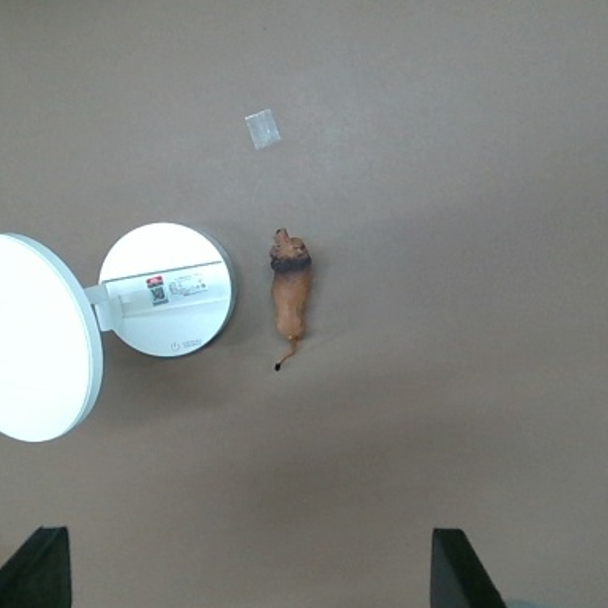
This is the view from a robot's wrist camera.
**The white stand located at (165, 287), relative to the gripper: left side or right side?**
Left.

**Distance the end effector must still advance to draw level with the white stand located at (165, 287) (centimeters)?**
38.2 centimeters.

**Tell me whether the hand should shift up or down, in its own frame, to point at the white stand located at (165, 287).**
Up.

